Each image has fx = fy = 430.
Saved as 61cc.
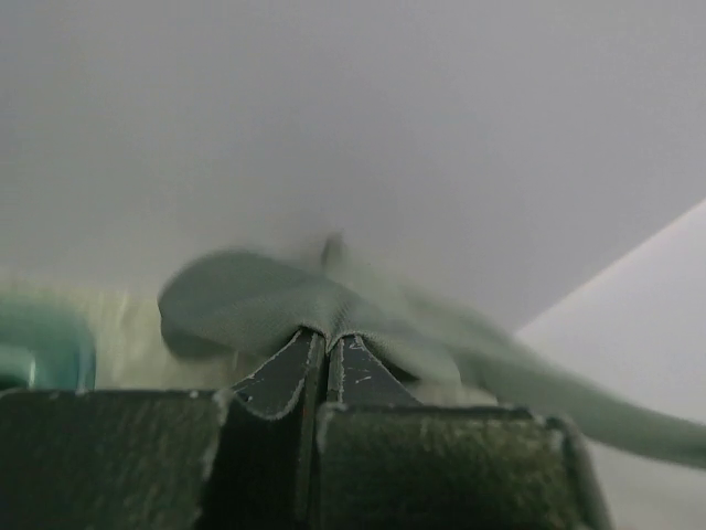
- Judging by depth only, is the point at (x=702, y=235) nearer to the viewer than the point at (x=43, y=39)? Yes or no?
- No.
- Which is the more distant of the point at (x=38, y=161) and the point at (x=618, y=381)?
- The point at (x=618, y=381).
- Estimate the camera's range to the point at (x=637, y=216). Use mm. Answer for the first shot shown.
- Approximately 707 mm.
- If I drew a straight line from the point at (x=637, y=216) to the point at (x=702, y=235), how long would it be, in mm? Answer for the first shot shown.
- Approximately 110 mm.
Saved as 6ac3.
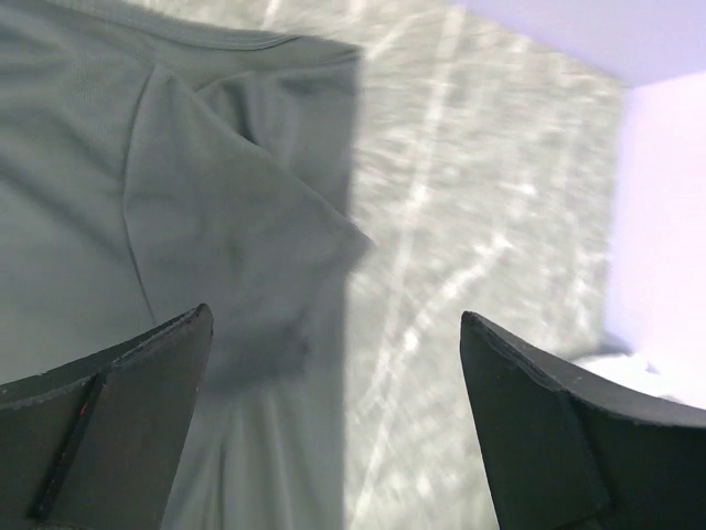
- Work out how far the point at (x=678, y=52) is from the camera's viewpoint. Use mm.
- Approximately 451 mm.
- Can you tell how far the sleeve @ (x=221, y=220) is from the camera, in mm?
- Approximately 250 mm.
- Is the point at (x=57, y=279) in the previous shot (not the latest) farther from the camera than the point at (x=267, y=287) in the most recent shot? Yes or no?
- Yes.
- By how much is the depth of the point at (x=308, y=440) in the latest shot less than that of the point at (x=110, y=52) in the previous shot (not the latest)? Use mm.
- 72 mm.
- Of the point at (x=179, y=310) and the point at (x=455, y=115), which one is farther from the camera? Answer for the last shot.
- The point at (x=455, y=115).
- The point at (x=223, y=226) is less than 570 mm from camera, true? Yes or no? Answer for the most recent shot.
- Yes.
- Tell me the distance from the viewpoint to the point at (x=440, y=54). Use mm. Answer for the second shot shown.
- Approximately 340 mm.
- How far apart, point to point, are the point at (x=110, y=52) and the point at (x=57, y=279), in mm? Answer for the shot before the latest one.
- Approximately 336 mm.
